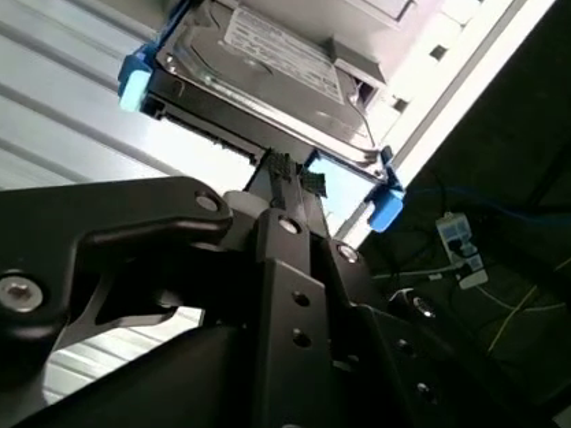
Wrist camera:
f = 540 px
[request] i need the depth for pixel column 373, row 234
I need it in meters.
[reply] It's about 1.389m away.
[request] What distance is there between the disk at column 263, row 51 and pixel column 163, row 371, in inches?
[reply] About 8.0in.
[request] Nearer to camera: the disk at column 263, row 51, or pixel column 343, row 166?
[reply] It's pixel column 343, row 166.
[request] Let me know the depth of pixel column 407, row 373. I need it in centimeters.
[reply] I'd say 8.7cm.
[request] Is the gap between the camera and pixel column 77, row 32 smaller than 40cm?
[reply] Yes.
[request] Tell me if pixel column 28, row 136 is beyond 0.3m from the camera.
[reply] Yes.
